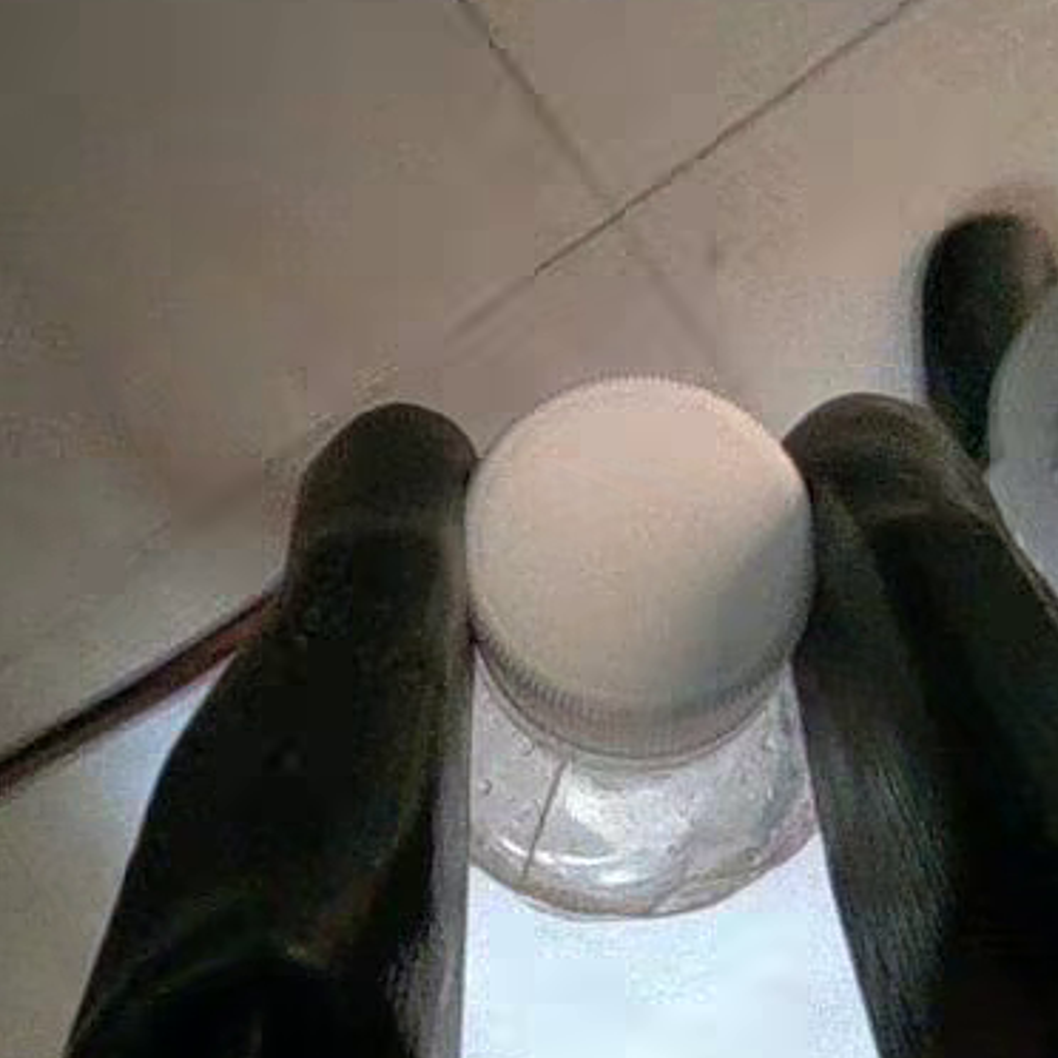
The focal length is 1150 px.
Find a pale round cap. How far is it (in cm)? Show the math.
Pixel: (638, 519)
Edges: (639, 379), (639, 755)
Size in pixels = 755 − 379 = 376 px
Physical size ≈ 2.9 cm
Depth = focal length × physical size ÷ size in pixels = 1150 × 2.9 ÷ 376 = 8.9 cm
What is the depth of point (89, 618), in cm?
72.2
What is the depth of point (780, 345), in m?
0.598
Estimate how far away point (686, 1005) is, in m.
0.695
